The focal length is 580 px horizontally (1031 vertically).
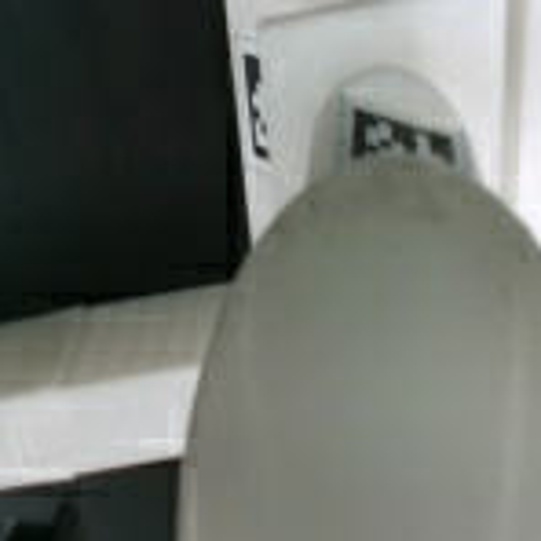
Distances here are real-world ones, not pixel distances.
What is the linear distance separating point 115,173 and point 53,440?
54 millimetres

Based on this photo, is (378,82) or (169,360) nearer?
(378,82)

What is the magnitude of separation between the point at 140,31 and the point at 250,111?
0.04 metres

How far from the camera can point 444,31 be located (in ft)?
0.43

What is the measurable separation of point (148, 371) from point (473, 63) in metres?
0.12

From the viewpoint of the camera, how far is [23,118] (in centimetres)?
20.3

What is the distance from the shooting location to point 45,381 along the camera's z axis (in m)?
0.20

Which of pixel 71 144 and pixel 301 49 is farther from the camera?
pixel 71 144

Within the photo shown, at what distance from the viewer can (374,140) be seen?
0.13 m

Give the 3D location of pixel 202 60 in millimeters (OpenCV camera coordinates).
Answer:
(-22, -40, 195)

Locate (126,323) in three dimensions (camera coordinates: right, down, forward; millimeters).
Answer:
(-51, 11, 212)

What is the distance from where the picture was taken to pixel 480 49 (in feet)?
0.43

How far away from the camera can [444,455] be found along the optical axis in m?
0.07

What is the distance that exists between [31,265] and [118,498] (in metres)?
0.07

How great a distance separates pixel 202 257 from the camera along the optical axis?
0.21 meters

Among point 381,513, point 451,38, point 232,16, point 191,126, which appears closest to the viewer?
point 381,513

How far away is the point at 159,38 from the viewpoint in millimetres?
194

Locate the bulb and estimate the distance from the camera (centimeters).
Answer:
(400, 440), 6.7 centimeters
